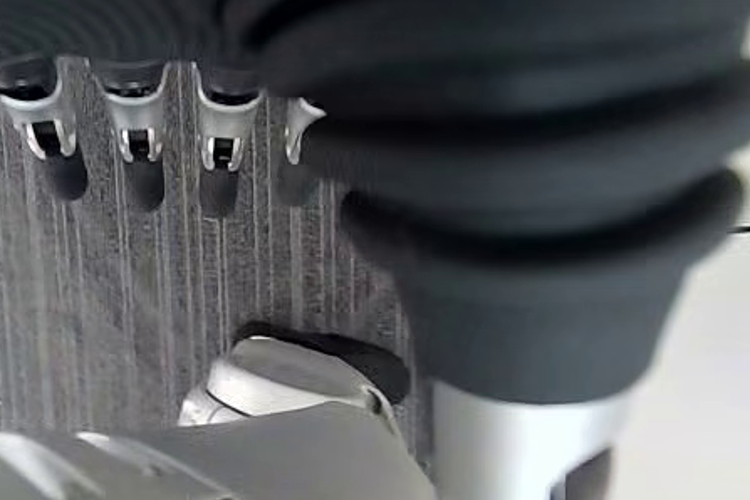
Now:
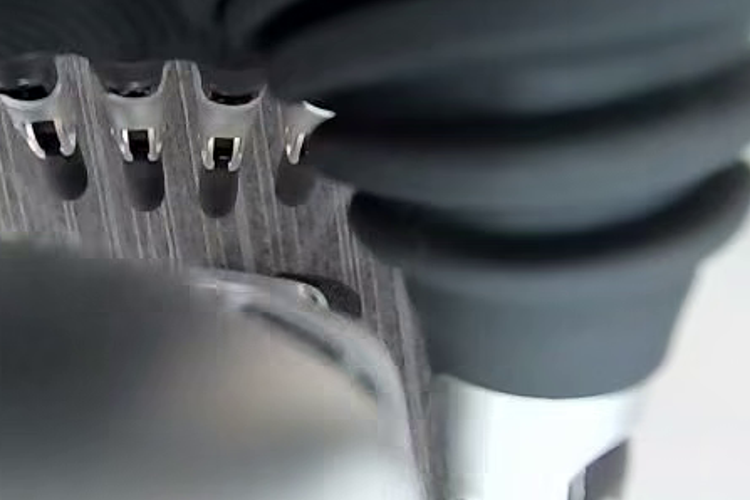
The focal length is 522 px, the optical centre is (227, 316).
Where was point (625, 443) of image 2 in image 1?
on the gripper
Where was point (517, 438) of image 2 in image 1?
on the gripper
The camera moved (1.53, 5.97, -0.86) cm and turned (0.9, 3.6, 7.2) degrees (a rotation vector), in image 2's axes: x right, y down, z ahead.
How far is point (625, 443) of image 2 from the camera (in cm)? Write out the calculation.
Match in image 1: it moves with the camera, so can't triangulate
Estimated depth: about 5.5 cm
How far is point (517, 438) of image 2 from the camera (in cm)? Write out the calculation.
Match in image 1: it moves with the camera, so can't triangulate
Estimated depth: about 5.7 cm
